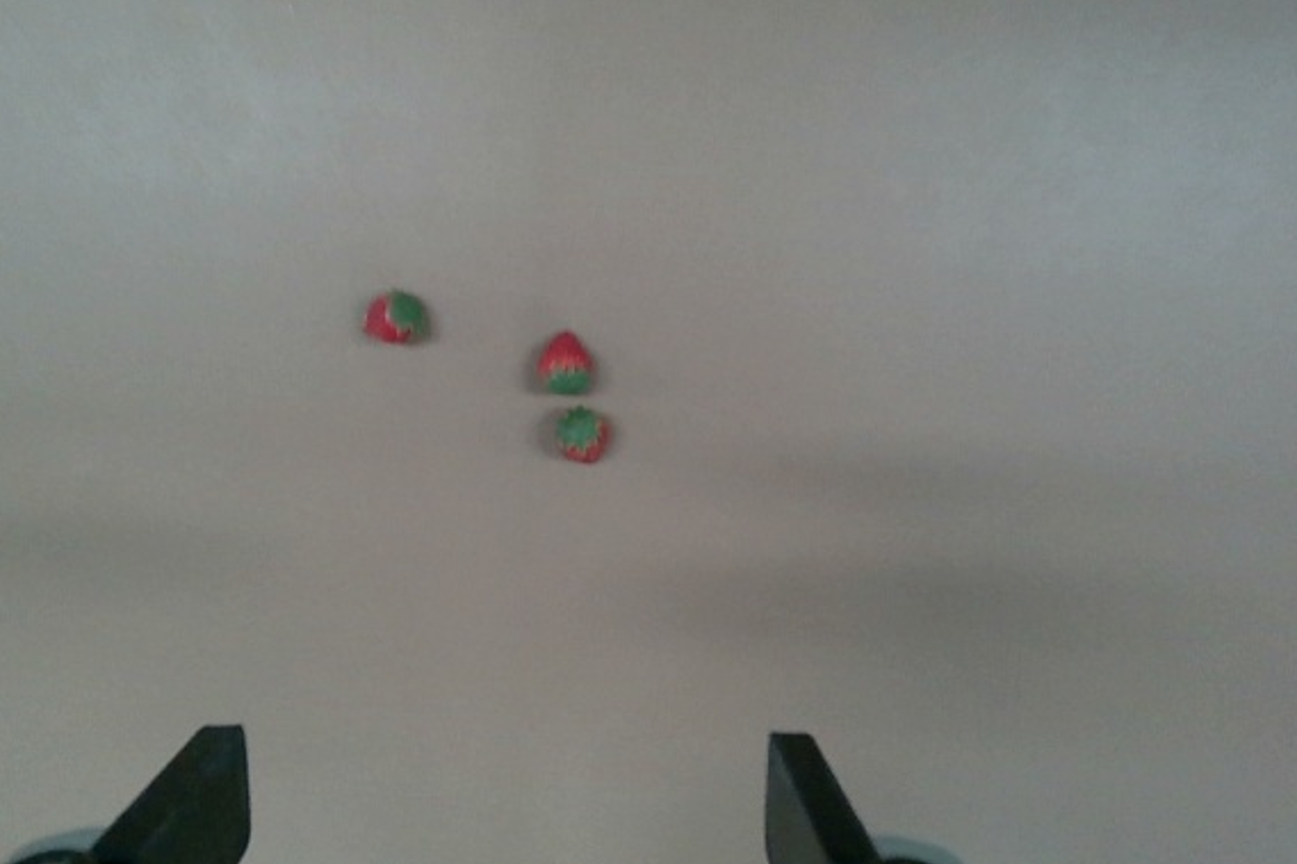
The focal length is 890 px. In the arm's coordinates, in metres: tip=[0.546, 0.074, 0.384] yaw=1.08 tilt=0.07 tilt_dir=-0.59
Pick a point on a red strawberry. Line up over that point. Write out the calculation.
Red strawberry: pixel (564, 365)
Spot straight below the gripper: (553, 408)
Gap right in the picture ≈ 0.007 m
Gap up in the picture ≈ 0.029 m
Picture right, in the arm's axes = (cos(yaw), sin(yaw)) = (cos(1.08), sin(1.08)) = (0.471, 0.882)
Picture up, in the arm's axes = (-sin(yaw), cos(yaw)) = (-0.882, 0.471)
Move = gap right × picture right + gap up × picture up = 0.007 × (0.471, 0.882) + 0.029 × (-0.882, 0.471) = (-0.022, 0.020) m
Target = tip + move = (0.546, 0.074) + (-0.022, 0.020) = (0.524, 0.094) m
Distance to move = √((-0.022)² + 0.020²) = 0.030 m
Lined up before moving (within 0.02 m)? 0.030 ≥ 0.02, so no
